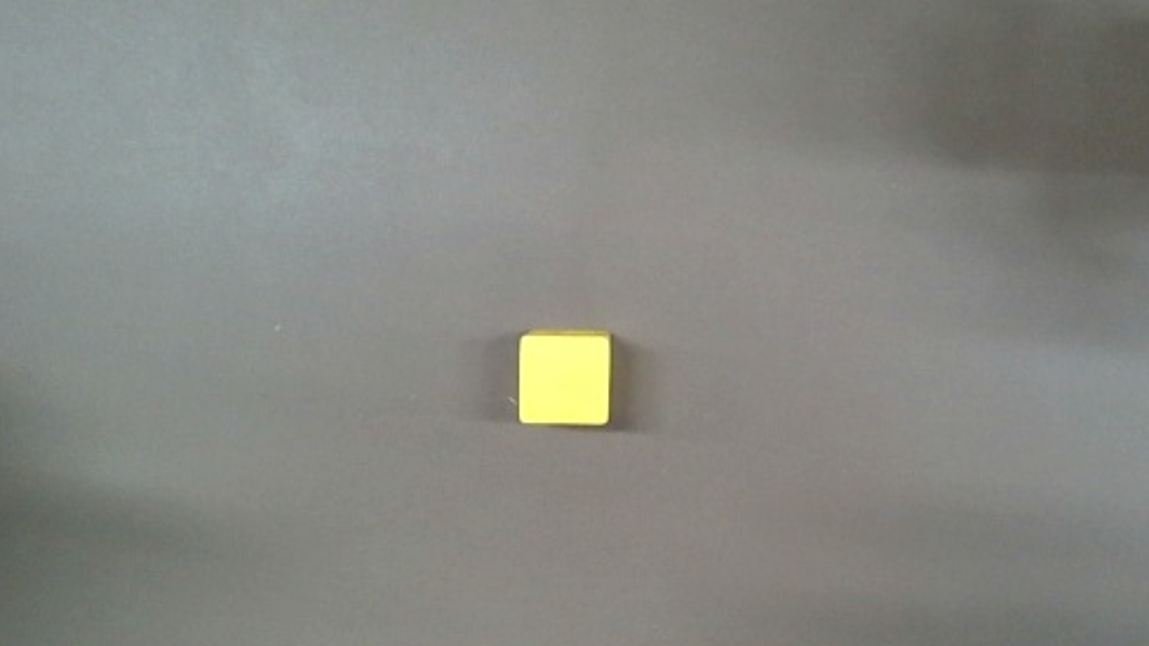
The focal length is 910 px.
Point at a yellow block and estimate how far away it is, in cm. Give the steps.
Pixel: (565, 365)
Endpoints: (565, 332), (565, 424)
Span in the image = 424 - 332 = 92 px
Physical span ≈ 5.0 cm
Distance from the camera = focal length * physical span / span in the image = 910 * 5.0 / 92 = 49.5 cm
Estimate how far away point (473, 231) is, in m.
0.542
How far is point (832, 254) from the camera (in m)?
0.544
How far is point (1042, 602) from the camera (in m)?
0.567
